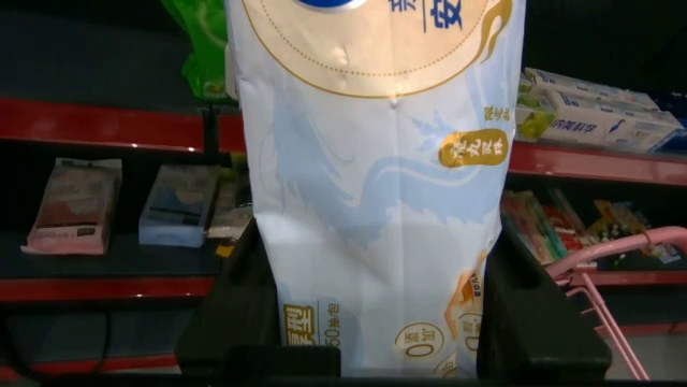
closer: the point at (93, 91) or the point at (67, 228) - the point at (93, 91)
the point at (55, 233) depth (from camera) - 638 mm
the point at (66, 90) distance to camera - 355 mm
estimated 3D distance, the point at (196, 167) to the point at (154, 331) - 509 mm
lens-to-point at (113, 159) distance - 736 mm
